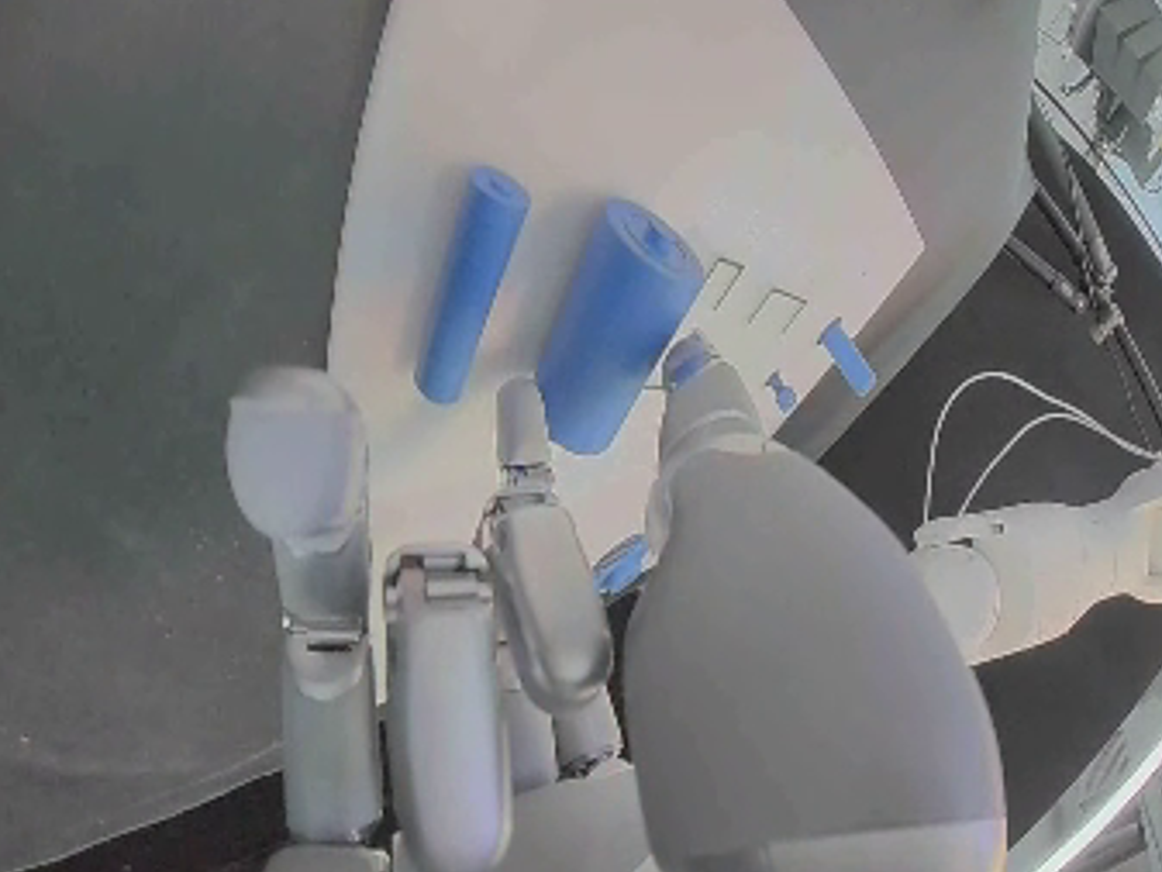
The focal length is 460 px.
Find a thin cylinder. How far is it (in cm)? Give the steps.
Pixel: (470, 284)
Edges: (441, 400), (502, 177)
Size in pixels = √((502 − 441)² + (400 − 177)²) = 231 px
Real size ≈ 4.8 cm
Distance = focal length × real size ÷ size in pixels = 460 × 4.8 ÷ 231 = 9.6 cm
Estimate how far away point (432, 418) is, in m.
0.140
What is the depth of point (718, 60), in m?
0.102
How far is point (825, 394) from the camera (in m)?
0.447
